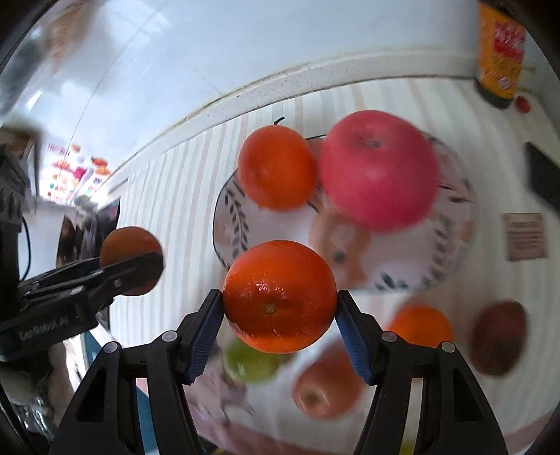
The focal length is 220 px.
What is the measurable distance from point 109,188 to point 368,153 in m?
0.812

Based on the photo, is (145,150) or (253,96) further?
(145,150)

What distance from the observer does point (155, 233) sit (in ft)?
1.223

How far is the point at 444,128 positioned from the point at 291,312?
0.845 feet

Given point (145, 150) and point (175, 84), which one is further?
point (145, 150)

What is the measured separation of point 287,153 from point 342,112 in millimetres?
136

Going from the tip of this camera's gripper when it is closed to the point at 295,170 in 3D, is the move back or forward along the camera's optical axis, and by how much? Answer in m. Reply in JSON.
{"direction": "forward", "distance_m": 0.044}

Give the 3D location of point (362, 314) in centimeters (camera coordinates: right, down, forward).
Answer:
(3.8, 3.5, 8.8)

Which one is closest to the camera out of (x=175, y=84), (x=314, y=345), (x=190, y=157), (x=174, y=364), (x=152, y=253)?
(x=174, y=364)

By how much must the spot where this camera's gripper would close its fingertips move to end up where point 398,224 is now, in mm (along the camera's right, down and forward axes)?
(84, -45, 9)

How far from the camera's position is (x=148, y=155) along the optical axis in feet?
1.410

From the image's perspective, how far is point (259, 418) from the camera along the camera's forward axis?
0.674 feet

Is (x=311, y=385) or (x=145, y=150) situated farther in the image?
(x=145, y=150)

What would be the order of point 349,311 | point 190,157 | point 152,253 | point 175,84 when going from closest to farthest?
point 349,311 < point 152,253 < point 175,84 < point 190,157

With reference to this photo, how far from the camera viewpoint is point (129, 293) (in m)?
0.117

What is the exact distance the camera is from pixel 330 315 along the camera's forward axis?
10.1cm

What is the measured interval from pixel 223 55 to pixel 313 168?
220mm

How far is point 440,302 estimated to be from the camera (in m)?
0.153

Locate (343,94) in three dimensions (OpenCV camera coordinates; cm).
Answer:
(9.0, -19.6, 24.2)

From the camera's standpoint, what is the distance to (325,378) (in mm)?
138

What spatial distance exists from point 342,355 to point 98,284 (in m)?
0.184

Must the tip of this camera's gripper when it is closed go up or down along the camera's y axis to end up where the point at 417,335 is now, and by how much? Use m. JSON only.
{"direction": "down", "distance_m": 0.035}

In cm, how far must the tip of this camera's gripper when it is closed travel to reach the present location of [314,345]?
11.0

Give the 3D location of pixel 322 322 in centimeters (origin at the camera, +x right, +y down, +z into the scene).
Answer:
(2.1, 4.1, 9.9)

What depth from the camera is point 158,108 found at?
0.986ft

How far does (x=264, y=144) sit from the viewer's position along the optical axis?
17.6 cm

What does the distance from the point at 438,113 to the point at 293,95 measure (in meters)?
0.211
